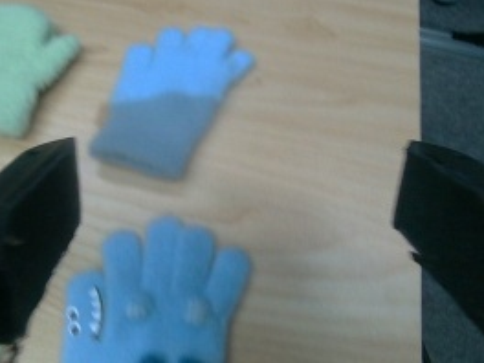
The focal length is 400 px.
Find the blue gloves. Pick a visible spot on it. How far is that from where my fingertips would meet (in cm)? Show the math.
Where the fingertips would meet: pixel (228, 165), depth: about 11.2 cm
Blue gloves: pixel (164, 299), depth: about 19.2 cm
Forward = object depth - fingertip depth = 19.2 - 11.2 = 8.0 cm
Right of the fingertips: about -2.5 cm
Down from the fingertips: about 6.9 cm
Distance = sqrt(forward^2 + right^2 + down^2) = sqrt(8.0^2 + (-2.5)^2 + 6.9^2) = 10.9 cm
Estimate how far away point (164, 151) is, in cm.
22.8
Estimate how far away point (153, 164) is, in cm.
22.6
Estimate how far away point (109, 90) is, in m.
0.278
